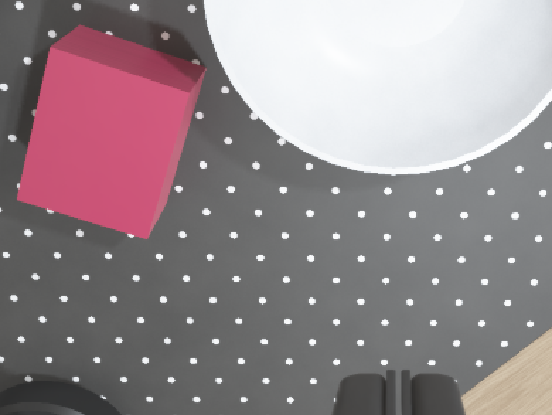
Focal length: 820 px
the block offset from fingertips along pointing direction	0.23 meters
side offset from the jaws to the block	0.12 meters to the left
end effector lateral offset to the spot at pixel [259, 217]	0.07 meters to the left
